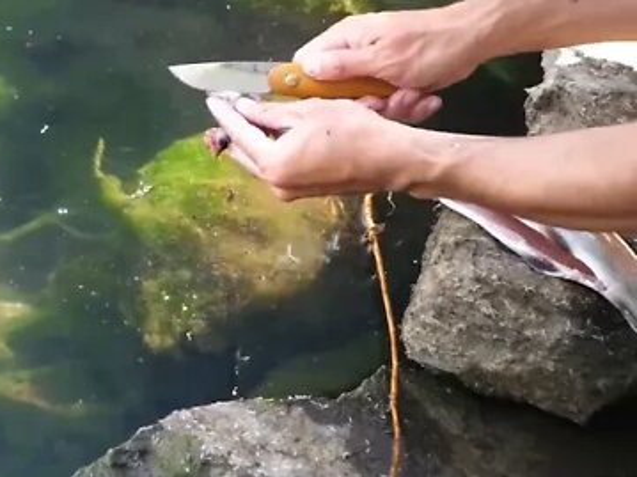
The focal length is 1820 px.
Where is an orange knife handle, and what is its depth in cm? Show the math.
Position in the image: (323, 89)
Endpoints: (268, 80), (394, 91)
Span in pixels = sqrt((394 - 268)**2 + (91 - 80)**2) = 126 px
Real span ~ 10.8 cm
Distance = focal length * real span / span in pixels = 1820 * 10.8 / 126 = 156.0 cm
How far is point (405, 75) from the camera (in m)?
1.57
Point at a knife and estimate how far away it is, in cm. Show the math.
Position in the image: (274, 80)
Endpoints: (171, 71), (396, 89)
Span in pixels = sqrt((396 - 171)**2 + (89 - 71)**2) = 226 px
Real span ~ 19.5 cm
Distance = focal length * real span / span in pixels = 1820 * 19.5 / 226 = 157.0 cm
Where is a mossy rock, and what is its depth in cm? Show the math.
Position in the image: (212, 243)
Endpoints: (123, 240), (327, 250)
Span in pixels = sqrt((327 - 123)**2 + (250 - 240)**2) = 204 px
Real span ~ 20.6 cm
Distance = focal length * real span / span in pixels = 1820 * 20.6 / 204 = 183.8 cm
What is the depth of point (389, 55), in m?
1.56
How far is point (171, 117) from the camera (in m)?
1.95
